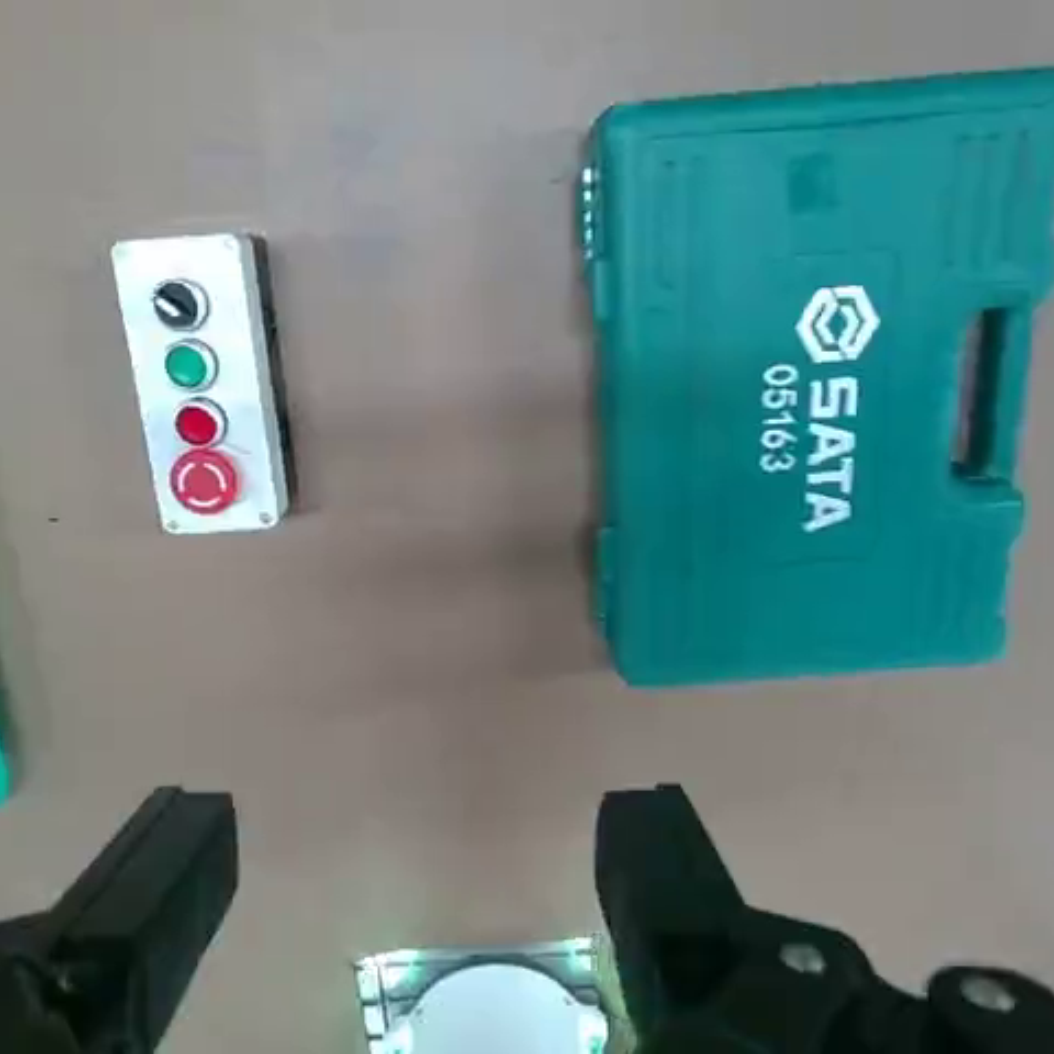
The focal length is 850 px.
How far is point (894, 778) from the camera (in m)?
0.653
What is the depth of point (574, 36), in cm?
48.7
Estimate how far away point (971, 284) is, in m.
0.465
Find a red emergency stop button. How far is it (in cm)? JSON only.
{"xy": [203, 477], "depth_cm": 48.5}
